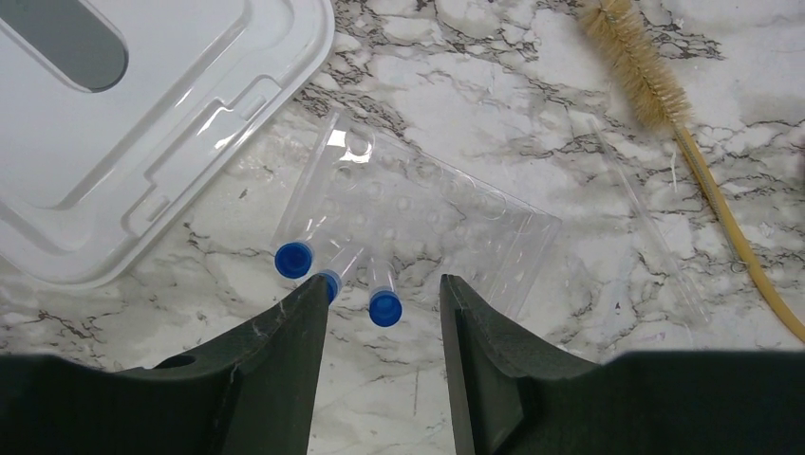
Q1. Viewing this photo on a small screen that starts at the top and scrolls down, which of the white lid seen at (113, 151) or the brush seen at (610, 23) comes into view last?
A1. the white lid

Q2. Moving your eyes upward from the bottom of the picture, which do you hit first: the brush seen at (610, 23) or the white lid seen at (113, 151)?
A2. the white lid

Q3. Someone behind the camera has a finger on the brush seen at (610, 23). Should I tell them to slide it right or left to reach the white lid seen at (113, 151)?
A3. left

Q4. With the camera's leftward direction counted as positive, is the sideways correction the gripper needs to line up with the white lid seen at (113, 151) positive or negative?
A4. positive

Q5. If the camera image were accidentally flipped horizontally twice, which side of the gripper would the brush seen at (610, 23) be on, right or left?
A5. right

